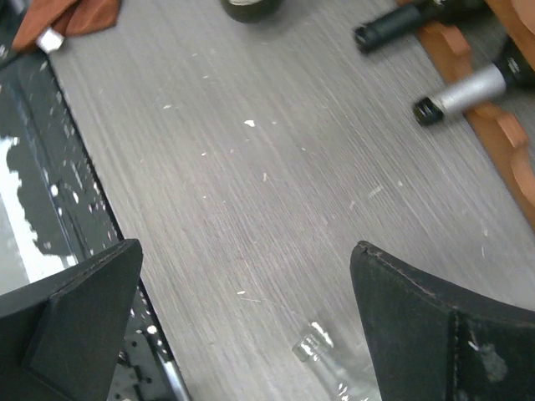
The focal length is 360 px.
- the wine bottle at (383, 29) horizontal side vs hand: Right.
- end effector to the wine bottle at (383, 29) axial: 269 millimetres.
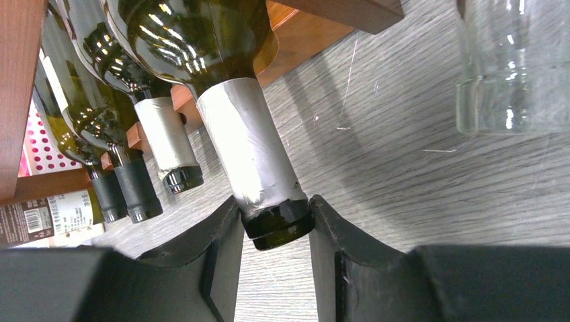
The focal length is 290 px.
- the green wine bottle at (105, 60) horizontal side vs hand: Left.
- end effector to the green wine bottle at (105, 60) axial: 103 millimetres.
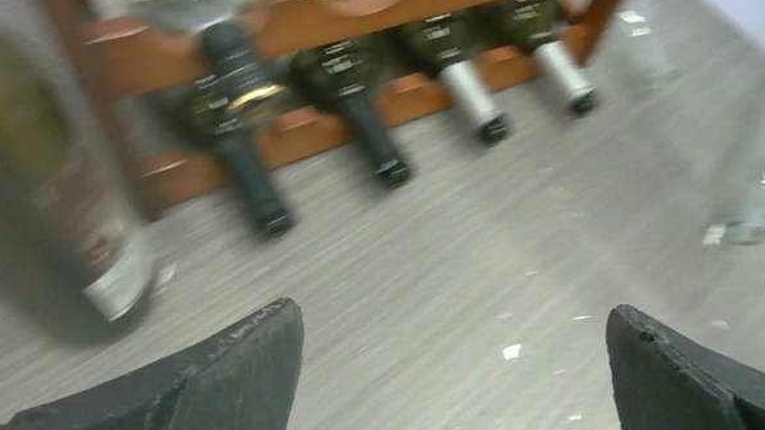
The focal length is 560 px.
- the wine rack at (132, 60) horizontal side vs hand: Left.
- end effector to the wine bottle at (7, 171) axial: 69 millimetres.
